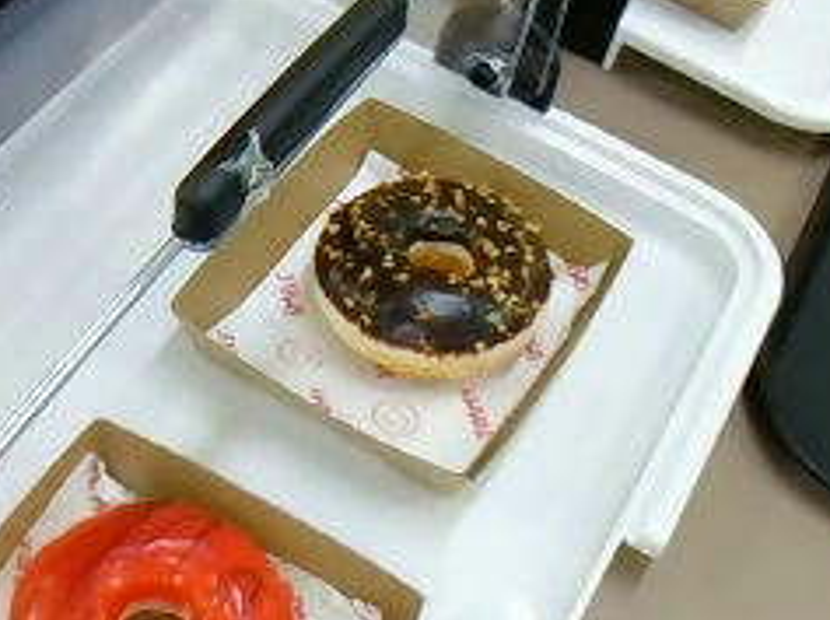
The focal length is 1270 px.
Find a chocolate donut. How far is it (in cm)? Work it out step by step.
Location: (429, 260)
Opposite edges: (316, 276), (551, 276)
Apparent size = 551 - 316 = 235 px
Actual size ≈ 9.2 cm
Depth = focal length × actual size / apparent size = 1270 × 9.2 / 235 = 49.7 cm
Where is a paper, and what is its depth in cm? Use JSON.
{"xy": [281, 338], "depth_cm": 48.7}
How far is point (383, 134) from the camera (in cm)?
53.0
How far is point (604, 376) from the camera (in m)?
0.504
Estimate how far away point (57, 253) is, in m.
0.496
